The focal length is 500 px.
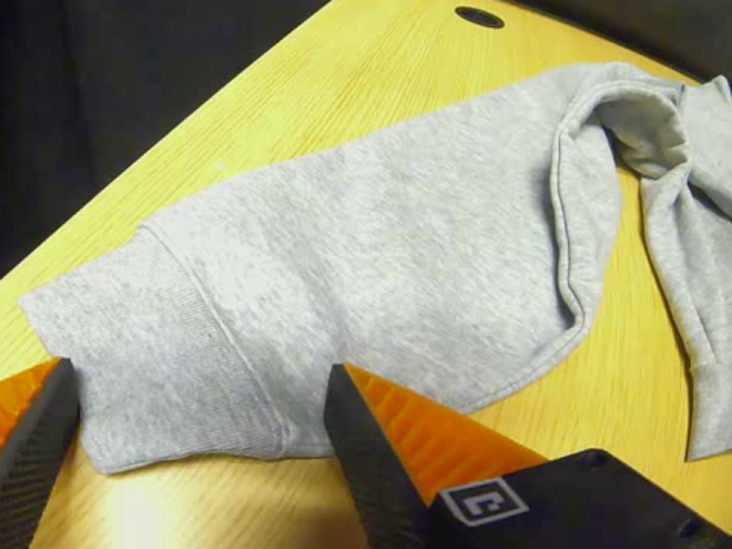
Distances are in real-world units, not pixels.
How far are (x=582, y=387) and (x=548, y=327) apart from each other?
0.033 meters

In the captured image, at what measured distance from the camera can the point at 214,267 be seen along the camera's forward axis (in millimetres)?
153

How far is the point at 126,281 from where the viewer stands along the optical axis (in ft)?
0.471

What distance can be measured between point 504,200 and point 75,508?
214 millimetres

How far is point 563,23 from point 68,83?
63.1 centimetres

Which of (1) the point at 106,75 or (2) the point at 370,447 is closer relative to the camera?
(2) the point at 370,447

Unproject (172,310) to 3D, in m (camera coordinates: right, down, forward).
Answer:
(-0.058, 0.014, 0.143)

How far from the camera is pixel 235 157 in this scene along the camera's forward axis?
0.693 ft

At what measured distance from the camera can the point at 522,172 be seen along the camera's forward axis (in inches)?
9.34

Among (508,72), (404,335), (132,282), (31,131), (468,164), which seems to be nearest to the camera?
(132,282)

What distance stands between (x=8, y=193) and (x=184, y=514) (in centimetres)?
50.2

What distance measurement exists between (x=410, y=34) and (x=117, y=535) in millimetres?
400

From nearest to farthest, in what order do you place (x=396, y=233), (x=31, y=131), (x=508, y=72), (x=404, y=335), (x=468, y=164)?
(x=404, y=335) → (x=396, y=233) → (x=468, y=164) → (x=508, y=72) → (x=31, y=131)

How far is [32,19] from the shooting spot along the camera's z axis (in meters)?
0.366

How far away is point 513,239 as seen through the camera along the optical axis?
208 mm

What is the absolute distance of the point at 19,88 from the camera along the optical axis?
389mm

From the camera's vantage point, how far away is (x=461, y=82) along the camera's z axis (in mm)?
310

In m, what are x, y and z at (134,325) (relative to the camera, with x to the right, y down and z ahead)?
(-0.069, 0.020, 0.137)

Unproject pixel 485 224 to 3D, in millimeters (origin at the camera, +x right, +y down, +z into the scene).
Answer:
(53, -22, 209)

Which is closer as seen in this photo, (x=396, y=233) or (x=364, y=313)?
(x=364, y=313)

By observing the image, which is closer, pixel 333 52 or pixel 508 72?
pixel 333 52

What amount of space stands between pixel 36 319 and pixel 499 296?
0.164 meters

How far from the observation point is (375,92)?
274mm
